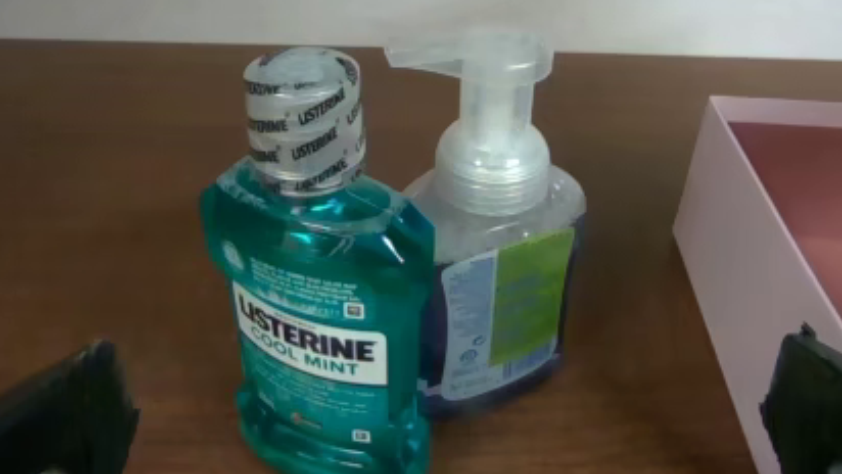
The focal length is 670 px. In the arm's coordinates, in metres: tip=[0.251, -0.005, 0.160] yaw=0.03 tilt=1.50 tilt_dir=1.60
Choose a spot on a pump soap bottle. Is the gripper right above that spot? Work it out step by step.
Pump soap bottle: pixel (501, 201)
Where the gripper would land: below the picture
Offset right in the picture: about 0.019 m
Offset up in the picture: about 0.123 m
Picture right, in the arm's axes = (cos(yaw), sin(yaw)) = (cos(0.03), sin(0.03)) = (1.000, 0.030)
Picture up, in the arm's axes = (-sin(yaw), cos(yaw)) = (-0.030, 1.000)
Move = offset right * picture right + offset up * picture up = 0.019 * (1.000, 0.030) + 0.123 * (-0.030, 1.000) = (0.015, 0.124) m
Target = tip + move = (0.251, -0.005) + (0.015, 0.124) = (0.266, 0.119) m
Length of the move = sqrt(0.015^2 + 0.124^2) = 0.125 m
Lined up (within 0.02 m)? 0.125 >= 0.02, so no
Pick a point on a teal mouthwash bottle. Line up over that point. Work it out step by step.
Teal mouthwash bottle: pixel (319, 240)
Where the gripper would land: below the picture
Offset right in the picture: about -0.036 m
Offset up in the picture: about 0.081 m
Picture right, in the arm's axes = (cos(yaw), sin(yaw)) = (cos(0.03), sin(0.03)) = (1.000, 0.030)
Picture up, in the arm's axes = (-sin(yaw), cos(yaw)) = (-0.030, 1.000)
Move = offset right * picture right + offset up * picture up = -0.036 * (1.000, 0.030) + 0.081 * (-0.030, 1.000) = (-0.038, 0.080) m
Target = tip + move = (0.251, -0.005) + (-0.038, 0.080) = (0.213, 0.075) m
Length of the move = sqrt((-0.038)^2 + 0.080^2) = 0.089 m
Lined up already (within 0.02 m)? 0.089 >= 0.02, so no
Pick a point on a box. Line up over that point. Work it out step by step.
Box: pixel (828, 180)
Where the gripper would land: below the picture
Offset right in the picture: about 0.214 m
Offset up in the picture: about 0.243 m
Picture right, in the arm's axes = (cos(yaw), sin(yaw)) = (cos(0.03), sin(0.03)) = (1.000, 0.030)
Picture up, in the arm's axes = (-sin(yaw), cos(yaw)) = (-0.030, 1.000)
Move = offset right * picture right + offset up * picture up = 0.214 * (1.000, 0.030) + 0.243 * (-0.030, 1.000) = (0.207, 0.249) m
Target = tip + move = (0.251, -0.005) + (0.207, 0.249) = (0.458, 0.244) m
Length of the move = sqrt(0.207^2 + 0.249^2) = 0.324 m
Lined up already (within 0.02 m)? 0.324 >= 0.02, so no
